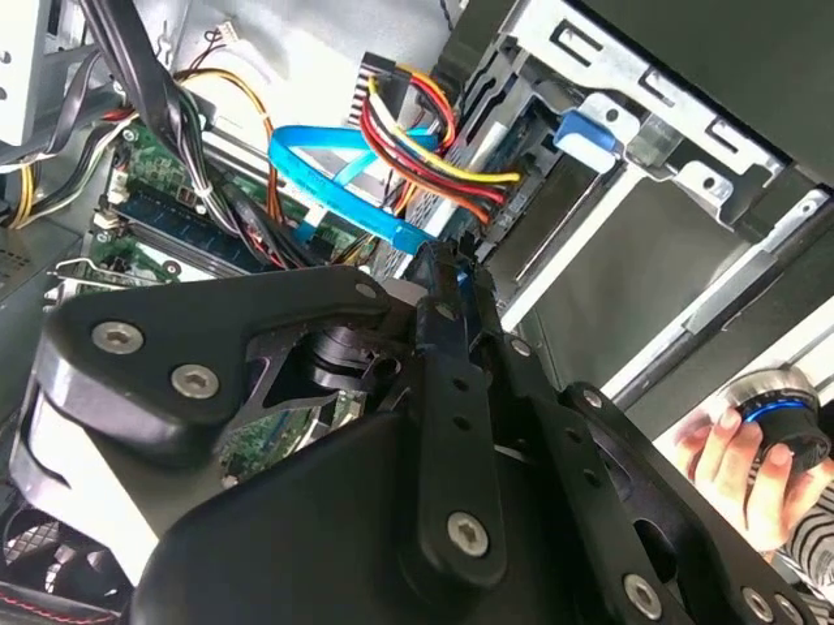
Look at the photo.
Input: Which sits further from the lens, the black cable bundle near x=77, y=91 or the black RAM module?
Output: The black RAM module.
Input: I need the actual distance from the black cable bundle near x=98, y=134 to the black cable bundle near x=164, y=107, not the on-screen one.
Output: 0.121 m.
